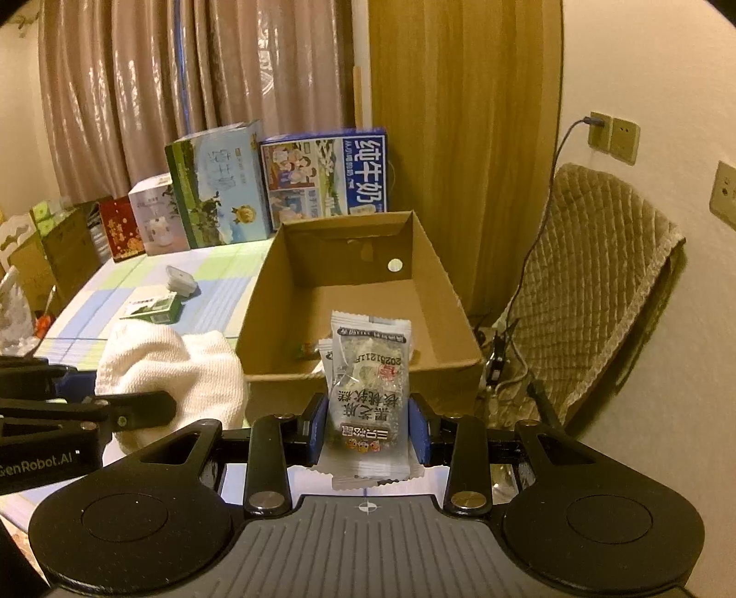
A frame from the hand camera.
Calculate the distance from the surface at (x=253, y=221) to the surface at (x=231, y=127). In centimetres, please. Leave out the unit. Answer: 22.8
Please identify which of the surface at (x=308, y=246) and the surface at (x=235, y=220) is nearest the camera. Answer: surface at (x=308, y=246)
Does the surface at (x=70, y=265) appear closer to the camera than the surface at (x=231, y=127) in this picture? Return a boolean. Answer: false
What's the z-distance of the surface at (x=253, y=221) from the camera? In centimetres, please. Leave out the unit. Answer: 72.8
